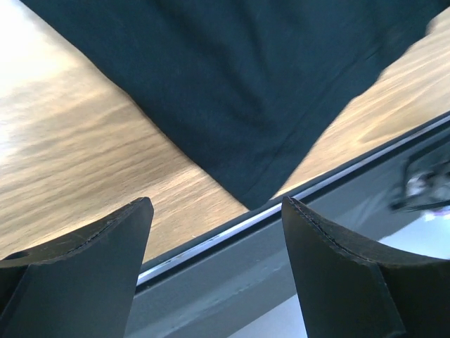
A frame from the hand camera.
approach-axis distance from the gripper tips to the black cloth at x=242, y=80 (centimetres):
6.8
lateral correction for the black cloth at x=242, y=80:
right
